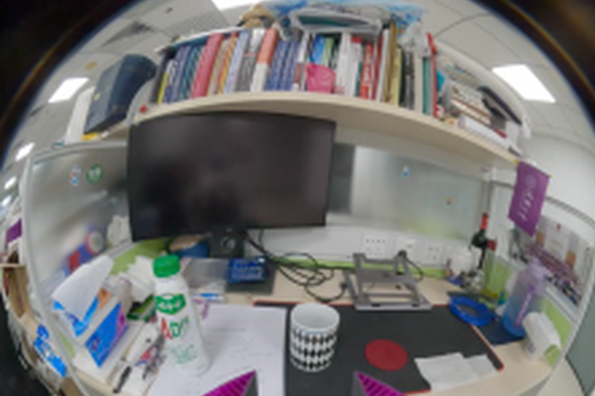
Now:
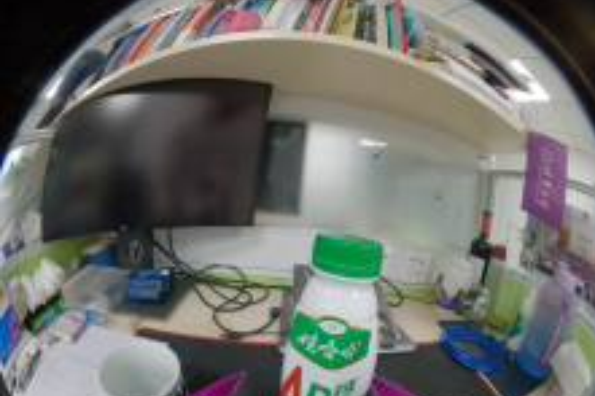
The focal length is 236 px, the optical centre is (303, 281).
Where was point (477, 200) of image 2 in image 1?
[479, 202]
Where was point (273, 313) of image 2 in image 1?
[342, 286]
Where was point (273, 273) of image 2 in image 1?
[334, 258]
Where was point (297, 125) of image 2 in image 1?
[347, 147]
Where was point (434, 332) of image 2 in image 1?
[444, 299]
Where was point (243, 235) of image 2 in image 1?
[313, 231]
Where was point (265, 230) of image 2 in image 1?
[329, 227]
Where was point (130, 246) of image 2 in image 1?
[221, 241]
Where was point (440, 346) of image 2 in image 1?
[447, 307]
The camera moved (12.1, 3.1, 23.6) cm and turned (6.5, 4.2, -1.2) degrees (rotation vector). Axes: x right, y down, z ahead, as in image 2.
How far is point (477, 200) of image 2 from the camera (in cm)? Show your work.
Same point in image 1: (479, 202)
Lens distortion: too large to triangulate
Estimated depth ≈ 53.1 cm
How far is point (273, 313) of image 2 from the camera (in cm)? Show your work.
Same point in image 1: (342, 286)
Lens distortion: small
Corrected for the turn = (342, 286) rotated by (-6.5, -4.2, 1.2) degrees = (324, 313)
Parallax in x = 324 - 273 = 51 px
Pixels from centre = 324 - 303 = 21 px
Depth = (focal length * move right - pixels from centre * move ahead) / parallax = (236 * 12.1 - 21 * 23.6) / 51 = (2855.6 - 495.6) / 51 = 2360 / 51 = 46.3 cm
